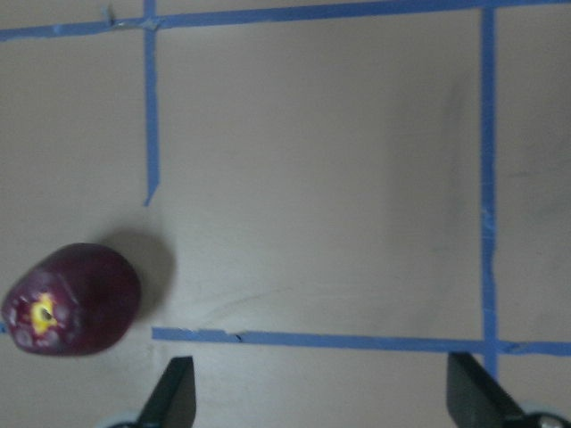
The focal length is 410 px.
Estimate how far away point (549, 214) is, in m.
0.28
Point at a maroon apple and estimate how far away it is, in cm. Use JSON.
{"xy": [74, 305], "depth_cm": 26.1}
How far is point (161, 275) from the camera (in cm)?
31.9
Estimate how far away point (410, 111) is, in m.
0.29
